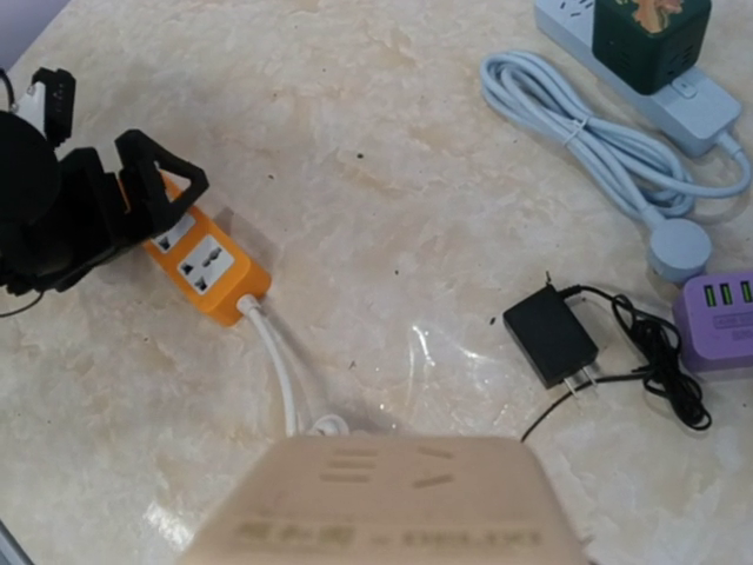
Any idea how wide the black plug adapter located at column 558, row 346 is?
Options: 1.4 in | 0.7 in
1.4 in
Please estimate the real-world length of the black plug adapter located at column 558, row 346, taking its longest visible dimension.
Options: 0.6 in | 2.0 in | 0.4 in | 1.1 in
2.0 in
Camera-to-black plug adapter located at column 558, row 346 range?
Options: 3.0 in | 6.3 in | 12.9 in
12.9 in
